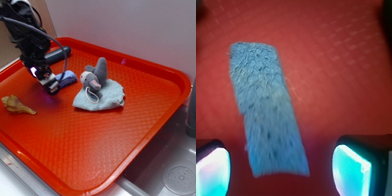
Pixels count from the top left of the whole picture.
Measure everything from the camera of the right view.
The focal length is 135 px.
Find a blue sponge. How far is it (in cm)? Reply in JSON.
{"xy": [267, 130], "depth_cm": 6.3}
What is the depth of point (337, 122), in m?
0.09
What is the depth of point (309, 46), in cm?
9.0
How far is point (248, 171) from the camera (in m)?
0.08
